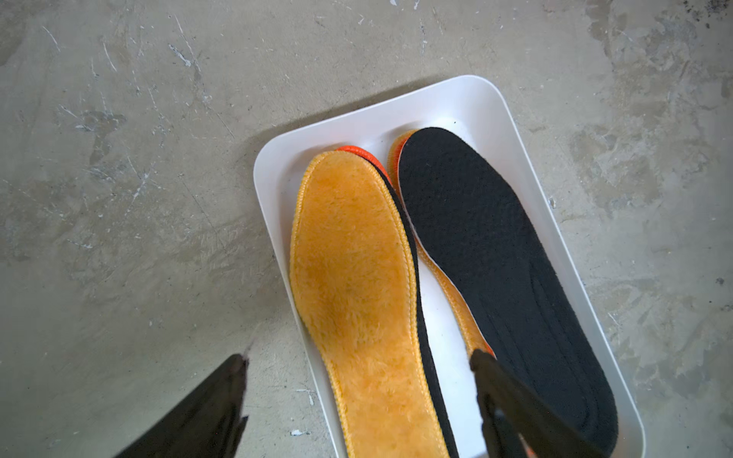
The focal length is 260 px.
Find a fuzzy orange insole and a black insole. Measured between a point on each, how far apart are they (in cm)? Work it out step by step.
Fuzzy orange insole: at (352, 268), depth ≈ 16.7 cm
Black insole: at (477, 236), depth ≈ 18.6 cm
Difference in the image plane ≈ 9.1 cm
Depth difference = 18.6 - 16.7 = 1.9 cm
Straight-line distance = √(difference in the image plane² + depth difference²) = √(9.1² + 1.9²) = 9.3 cm
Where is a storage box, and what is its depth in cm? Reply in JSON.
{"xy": [462, 105], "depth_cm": 21.8}
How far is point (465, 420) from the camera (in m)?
0.195
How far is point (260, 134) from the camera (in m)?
0.215
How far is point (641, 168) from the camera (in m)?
0.235
